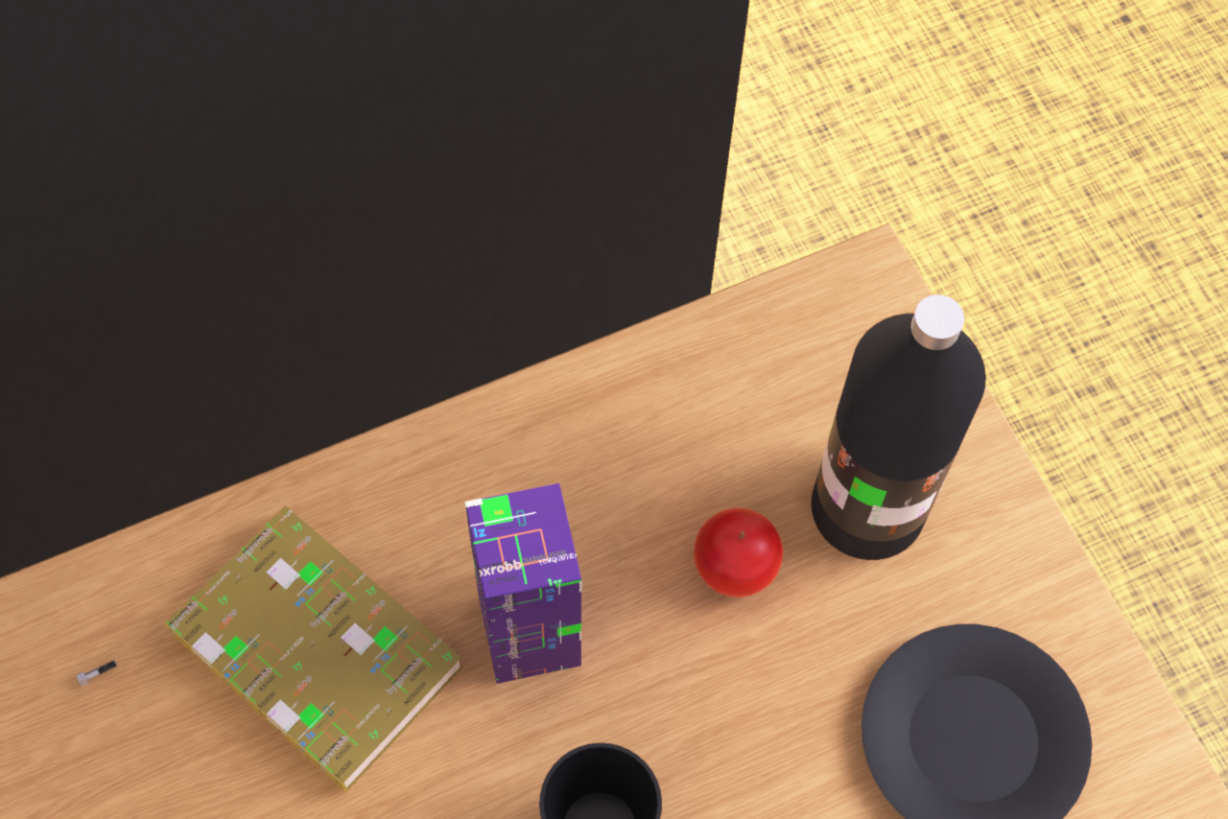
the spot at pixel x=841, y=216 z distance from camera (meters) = 2.32
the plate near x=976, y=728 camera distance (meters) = 1.35
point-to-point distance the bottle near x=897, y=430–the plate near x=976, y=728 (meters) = 0.28
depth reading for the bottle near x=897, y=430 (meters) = 1.20
